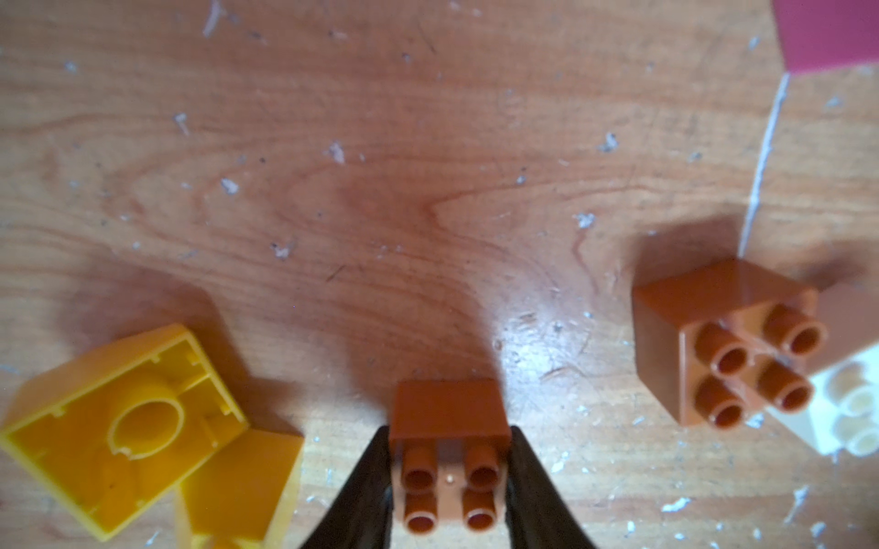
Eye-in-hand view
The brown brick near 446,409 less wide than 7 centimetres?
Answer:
Yes.
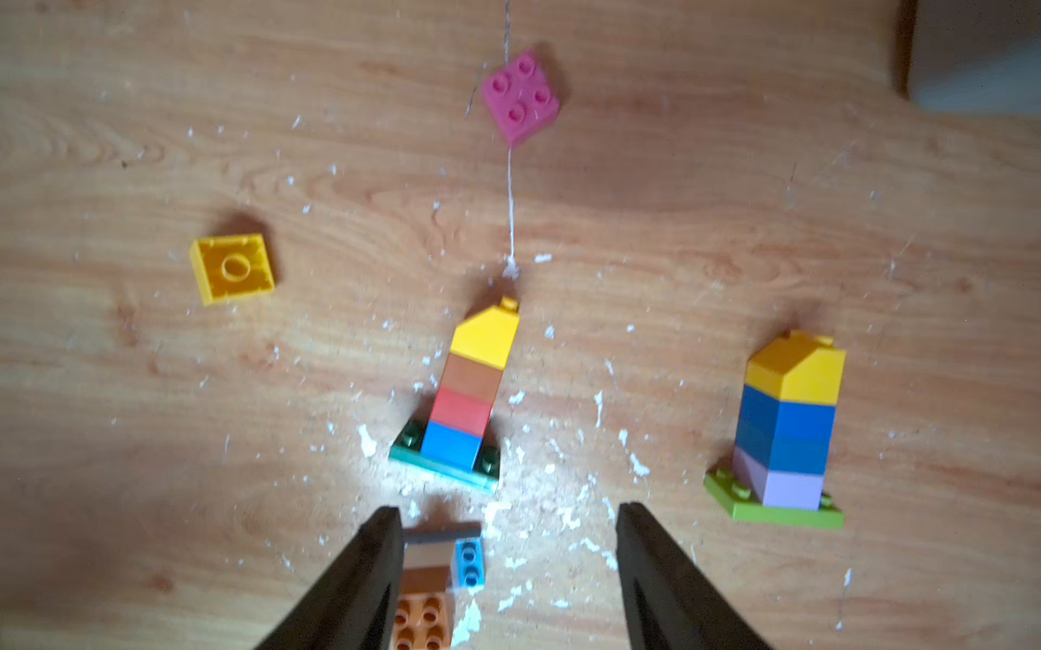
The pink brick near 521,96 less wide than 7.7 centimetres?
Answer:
Yes.
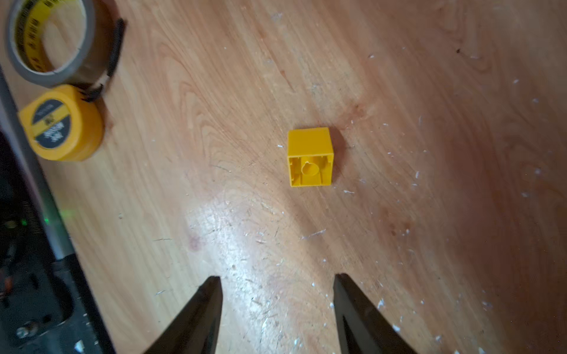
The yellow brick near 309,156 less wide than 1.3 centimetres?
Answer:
No.
